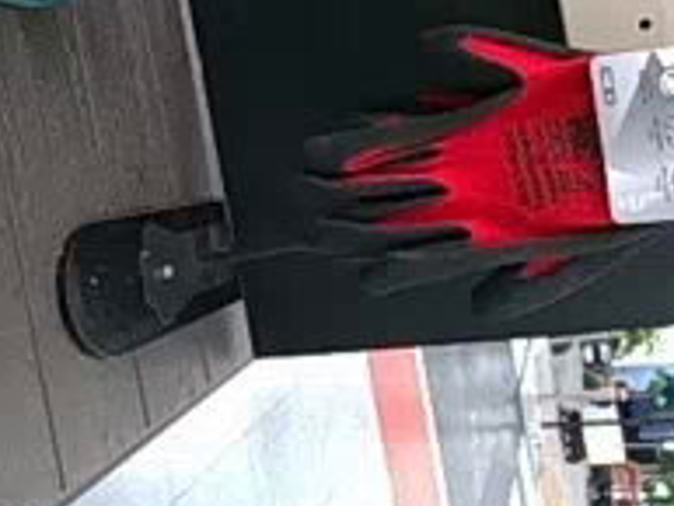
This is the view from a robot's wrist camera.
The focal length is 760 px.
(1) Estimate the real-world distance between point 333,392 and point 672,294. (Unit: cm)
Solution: ~172.8 cm
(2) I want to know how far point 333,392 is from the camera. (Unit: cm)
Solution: ~217.4 cm
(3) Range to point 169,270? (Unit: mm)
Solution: ~495 mm
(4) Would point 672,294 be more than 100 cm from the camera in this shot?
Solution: No
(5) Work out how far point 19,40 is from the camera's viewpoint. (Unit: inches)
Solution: ~15.8 in
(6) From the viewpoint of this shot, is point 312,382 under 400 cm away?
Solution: Yes
